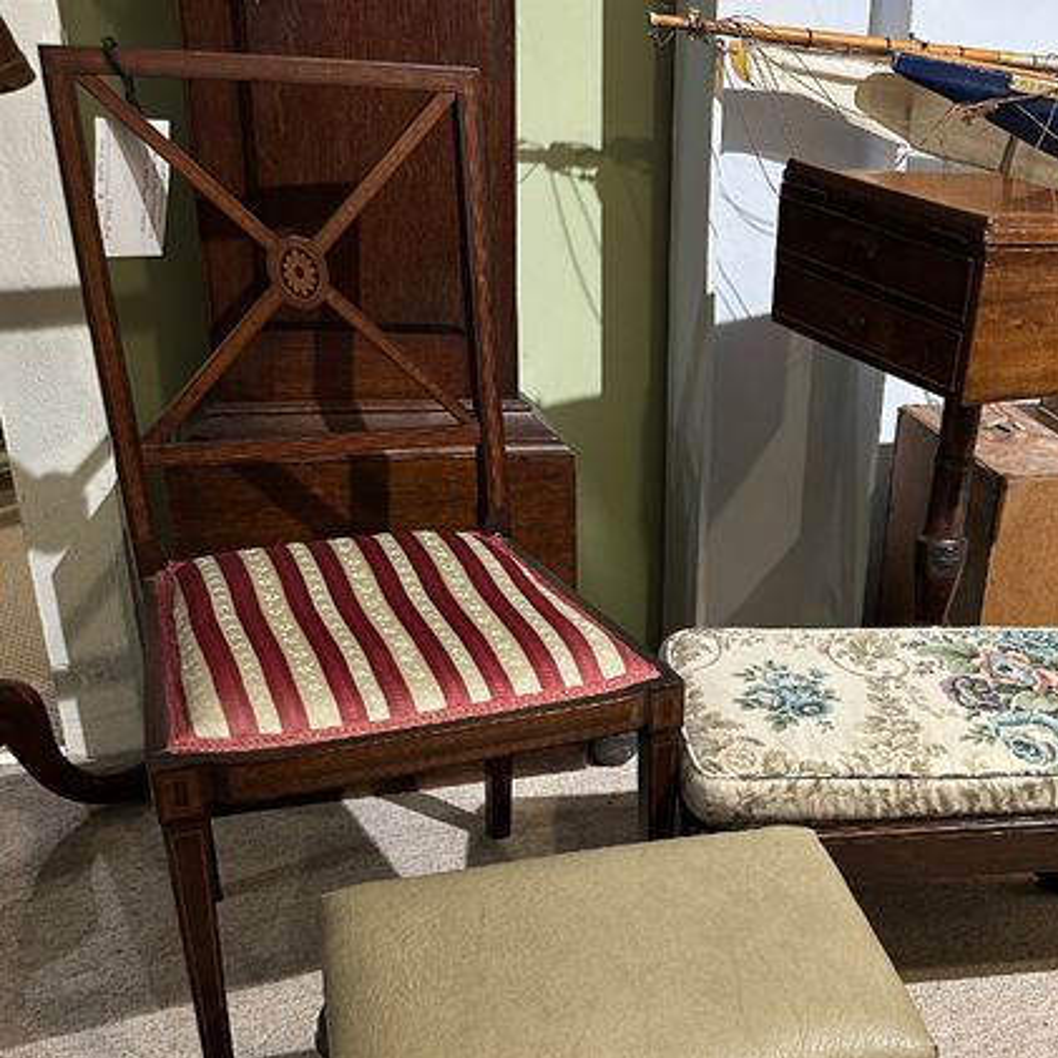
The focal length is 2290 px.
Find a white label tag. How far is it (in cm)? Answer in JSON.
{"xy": [131, 189], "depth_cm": 211.7}
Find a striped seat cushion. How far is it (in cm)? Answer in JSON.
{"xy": [370, 639], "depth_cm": 201.3}
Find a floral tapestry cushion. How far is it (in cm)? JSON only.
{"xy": [1034, 719], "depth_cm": 217.4}
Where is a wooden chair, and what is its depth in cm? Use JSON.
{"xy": [353, 599], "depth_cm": 207.6}
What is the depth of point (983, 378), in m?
2.238
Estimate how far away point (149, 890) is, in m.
2.392
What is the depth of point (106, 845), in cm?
246.8
